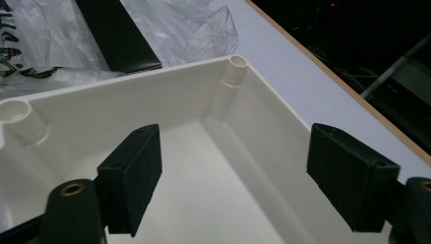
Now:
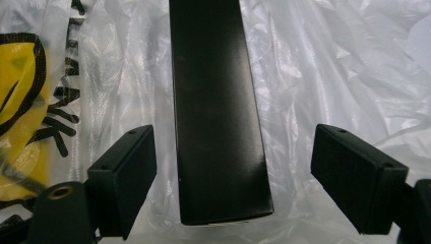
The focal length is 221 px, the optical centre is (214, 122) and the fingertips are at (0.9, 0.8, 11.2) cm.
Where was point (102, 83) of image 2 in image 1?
[38, 37]
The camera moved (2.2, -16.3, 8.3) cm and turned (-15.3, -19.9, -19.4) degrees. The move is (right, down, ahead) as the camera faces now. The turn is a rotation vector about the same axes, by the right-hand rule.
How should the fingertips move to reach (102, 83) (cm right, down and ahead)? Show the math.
Match in image 1: (38, 37)
Lens distortion: small
Corrected for the turn = (38, 37) rotated by (15.3, 19.9, 19.4) degrees = (165, -61)
Parallax in y = -61 - 83 = -144 px
Pixels from centre = -61 - 122 = -183 px
Depth = (focal length * move down - pixels from centre * move ahead) / parallax = (221 * (-16.3) - (-183) * 8.3) / (-144) = (-3602.3 - (-1518.9)) / (-144) = -2083.4 / (-144) = 14.5 cm
Right of the camera = (x - centre x) * depth / focal length = (102 - 214) * 14.5 / 221 = -7.3 cm
Down from the camera = (y - centre y) * depth / focal length = (83 - 122) * 14.5 / 221 = -2.6 cm
Offset = (right, down, depth) - fingertips = (-7.3, -2.6, 14.5) - (0.9, 0.8, 11.2) = (-8.2, -3.4, 3.3) cm
Between the fingers? no
